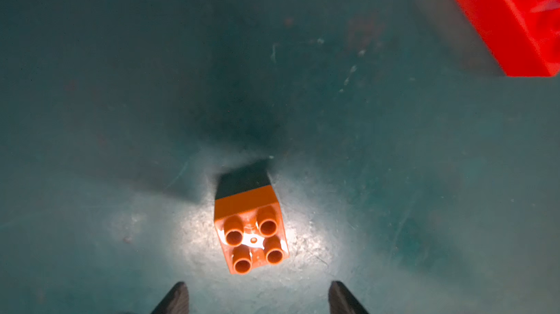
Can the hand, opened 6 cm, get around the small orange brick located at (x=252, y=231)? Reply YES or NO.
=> YES
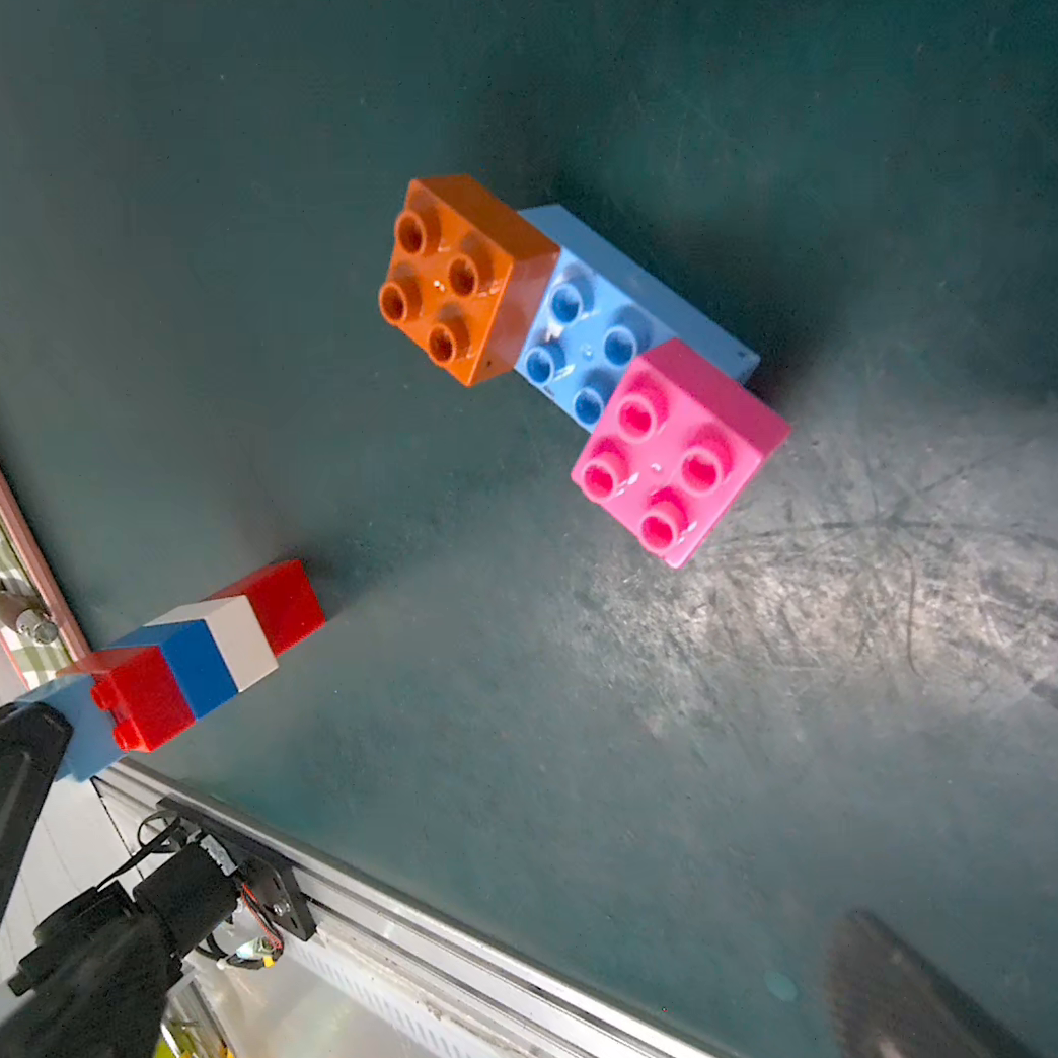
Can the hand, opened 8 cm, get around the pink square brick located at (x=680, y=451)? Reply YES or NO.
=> YES
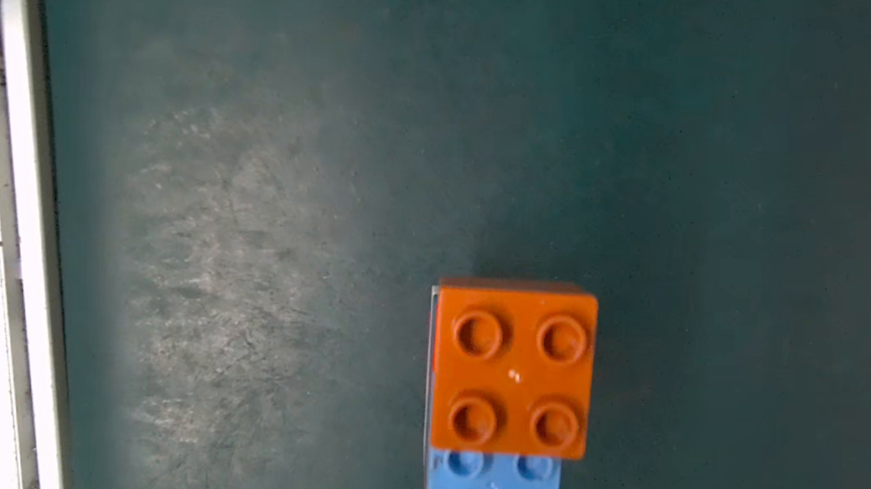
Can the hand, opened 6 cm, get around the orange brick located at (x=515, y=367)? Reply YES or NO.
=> YES
